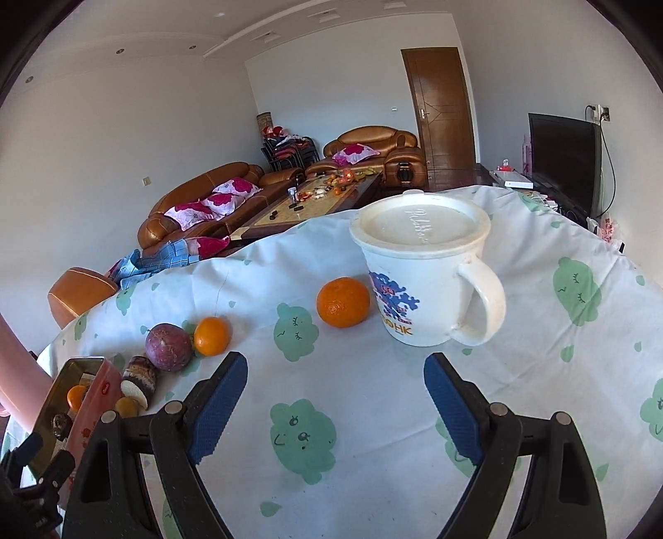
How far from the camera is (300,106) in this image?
135.78 inches

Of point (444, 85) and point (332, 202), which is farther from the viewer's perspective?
point (444, 85)

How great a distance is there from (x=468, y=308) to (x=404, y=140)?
11.874 ft

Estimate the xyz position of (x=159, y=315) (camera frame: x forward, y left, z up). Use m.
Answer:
(0.262, 0.218, -0.037)

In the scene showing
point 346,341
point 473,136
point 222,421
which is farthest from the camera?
point 473,136

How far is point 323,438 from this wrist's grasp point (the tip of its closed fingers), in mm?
69

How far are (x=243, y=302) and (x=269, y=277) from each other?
0.039 meters

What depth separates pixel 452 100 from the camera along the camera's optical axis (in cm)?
284.6

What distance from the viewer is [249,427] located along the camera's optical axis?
0.163m

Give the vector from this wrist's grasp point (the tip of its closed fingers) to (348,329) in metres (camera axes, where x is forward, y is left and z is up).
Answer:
(0.102, -0.012, -0.004)

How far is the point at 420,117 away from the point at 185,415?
432.7cm

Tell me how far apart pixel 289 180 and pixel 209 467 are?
3.328 metres

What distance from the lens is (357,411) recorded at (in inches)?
6.35

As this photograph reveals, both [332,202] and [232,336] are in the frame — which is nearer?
[232,336]

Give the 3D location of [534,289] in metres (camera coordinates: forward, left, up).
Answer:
(0.175, -0.178, -0.003)

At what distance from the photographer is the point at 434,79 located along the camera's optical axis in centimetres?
270.8

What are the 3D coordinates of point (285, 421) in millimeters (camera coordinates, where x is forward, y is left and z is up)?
(164, 36, -98)

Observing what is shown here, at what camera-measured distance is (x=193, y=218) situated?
2033 mm

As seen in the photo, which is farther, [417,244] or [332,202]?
[332,202]

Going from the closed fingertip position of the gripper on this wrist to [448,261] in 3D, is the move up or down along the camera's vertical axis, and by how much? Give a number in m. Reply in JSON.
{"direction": "up", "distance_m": 0.050}

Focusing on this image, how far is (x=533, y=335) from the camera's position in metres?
0.157

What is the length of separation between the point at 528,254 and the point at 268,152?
4.196 m

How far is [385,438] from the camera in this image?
140 mm

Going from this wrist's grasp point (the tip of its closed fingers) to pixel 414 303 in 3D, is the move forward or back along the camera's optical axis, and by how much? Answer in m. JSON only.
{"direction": "forward", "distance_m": 0.034}

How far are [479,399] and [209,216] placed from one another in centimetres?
251.9

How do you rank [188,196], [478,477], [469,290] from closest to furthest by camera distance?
[478,477]
[469,290]
[188,196]

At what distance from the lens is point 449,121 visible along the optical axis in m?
3.078
